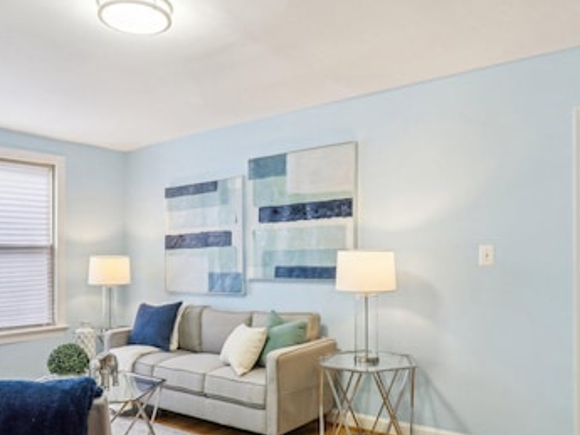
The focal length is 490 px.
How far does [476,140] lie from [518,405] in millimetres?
1685

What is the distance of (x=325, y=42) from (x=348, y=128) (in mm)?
1023

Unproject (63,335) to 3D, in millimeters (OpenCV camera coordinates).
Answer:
(-2221, 1159, 4649)

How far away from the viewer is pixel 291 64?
315 centimetres

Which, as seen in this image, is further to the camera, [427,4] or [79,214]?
[79,214]

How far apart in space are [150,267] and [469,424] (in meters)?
3.44

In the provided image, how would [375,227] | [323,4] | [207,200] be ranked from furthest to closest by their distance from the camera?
[207,200]
[375,227]
[323,4]

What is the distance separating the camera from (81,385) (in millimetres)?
1505

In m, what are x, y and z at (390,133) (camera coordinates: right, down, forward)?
(0.72, -0.58, 3.58)

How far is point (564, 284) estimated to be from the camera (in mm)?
2836

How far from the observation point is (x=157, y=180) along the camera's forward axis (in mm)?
5136

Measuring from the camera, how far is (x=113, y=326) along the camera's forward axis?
16.7ft

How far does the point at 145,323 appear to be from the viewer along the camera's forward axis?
4.24 metres

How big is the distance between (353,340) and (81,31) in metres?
2.63

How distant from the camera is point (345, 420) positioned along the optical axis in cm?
331

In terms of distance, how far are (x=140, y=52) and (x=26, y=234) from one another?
2.53 m

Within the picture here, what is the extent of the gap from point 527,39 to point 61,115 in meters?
3.43

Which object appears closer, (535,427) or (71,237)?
(535,427)

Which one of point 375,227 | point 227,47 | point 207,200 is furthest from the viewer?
point 207,200

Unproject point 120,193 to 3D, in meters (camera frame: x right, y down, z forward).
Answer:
(-1.86, -0.24, 5.39)

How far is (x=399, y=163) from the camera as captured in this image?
139 inches

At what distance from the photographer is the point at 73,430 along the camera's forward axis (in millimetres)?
1442

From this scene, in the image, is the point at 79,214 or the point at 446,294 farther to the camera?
the point at 79,214
